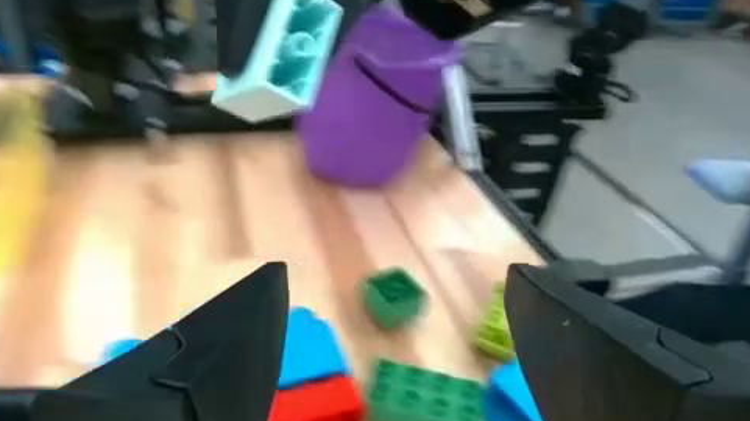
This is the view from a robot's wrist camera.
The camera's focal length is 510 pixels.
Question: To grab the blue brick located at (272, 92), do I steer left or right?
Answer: left

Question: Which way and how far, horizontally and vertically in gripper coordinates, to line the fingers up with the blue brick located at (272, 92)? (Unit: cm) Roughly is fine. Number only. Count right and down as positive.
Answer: -3, -4

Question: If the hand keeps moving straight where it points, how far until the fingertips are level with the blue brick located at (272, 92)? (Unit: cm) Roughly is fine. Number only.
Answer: 5

